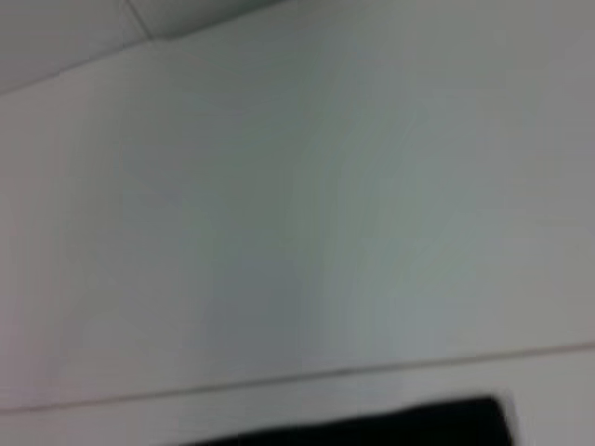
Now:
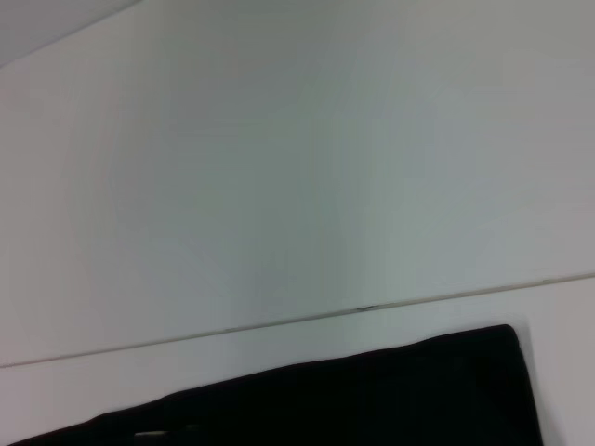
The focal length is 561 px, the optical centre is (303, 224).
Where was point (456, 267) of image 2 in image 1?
[440, 332]
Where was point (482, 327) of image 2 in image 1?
[466, 398]
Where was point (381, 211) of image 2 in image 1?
[364, 269]
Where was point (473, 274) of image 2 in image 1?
[458, 341]
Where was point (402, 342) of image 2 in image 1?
[383, 410]
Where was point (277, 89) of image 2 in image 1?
[261, 139]
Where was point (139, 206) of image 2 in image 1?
[112, 250]
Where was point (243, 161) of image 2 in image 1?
[223, 209]
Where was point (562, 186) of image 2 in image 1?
[547, 254]
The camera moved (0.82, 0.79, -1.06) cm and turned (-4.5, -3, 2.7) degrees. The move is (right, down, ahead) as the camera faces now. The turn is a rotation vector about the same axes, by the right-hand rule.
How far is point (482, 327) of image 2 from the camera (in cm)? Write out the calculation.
In image 1: (466, 398)
Lens distortion: small
Without the rotation = (466, 398) rotated by (4.5, 3, -2.7) degrees = (502, 345)
Disparity in x = 502 - 482 = 20 px
Pixels from centre = 502 - 303 = 199 px
Depth = (focal length · move right - pixels from centre · move ahead) / disparity = (561 · 0.82 - 199 · (-1.06)) / 20 = (460.02 - (-210.94)) / 20 = 670.96 / 20 = 33.5 cm
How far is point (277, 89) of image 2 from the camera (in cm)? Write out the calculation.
In image 1: (261, 139)
Lens distortion: small
Without the rotation = (261, 139) rotated by (4.5, 3, -2.7) degrees = (285, 95)
Disparity in x = 285 - 277 = 8 px, too small to triangulate
Depth by eye ≈ 58.2 cm
